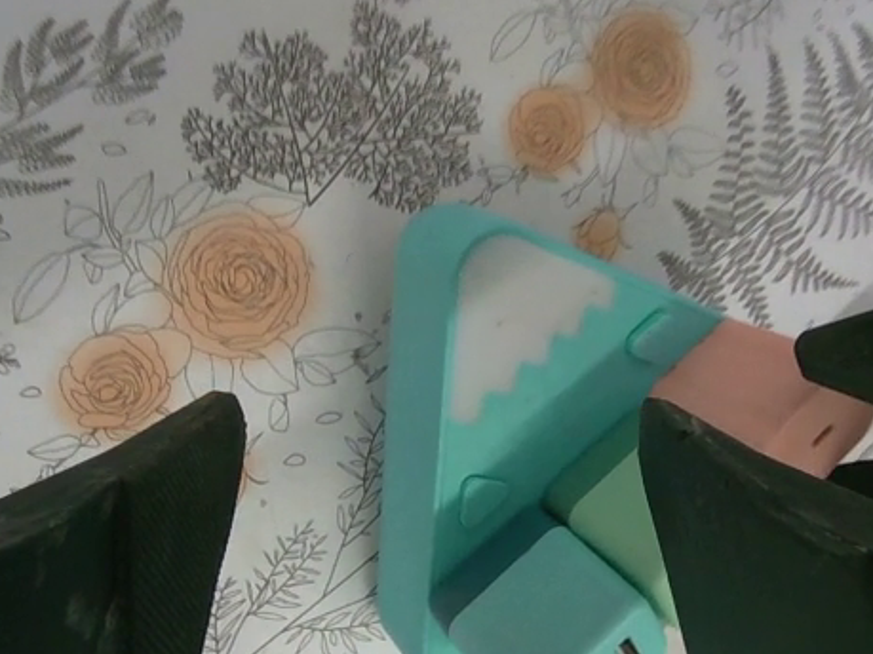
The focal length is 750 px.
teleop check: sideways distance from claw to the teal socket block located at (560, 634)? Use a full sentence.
The sideways correction needed to align the end effector with the teal socket block located at (560, 634) is 2.8 cm to the right.
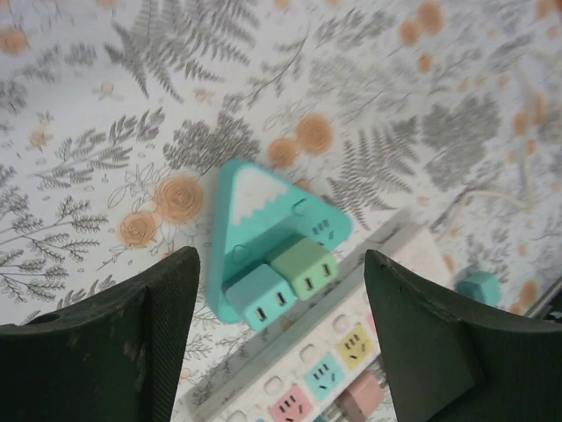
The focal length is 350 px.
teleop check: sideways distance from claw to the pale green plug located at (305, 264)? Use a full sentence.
The sideways correction needed to align the end effector with the pale green plug located at (305, 264) is 1.9 cm to the right.
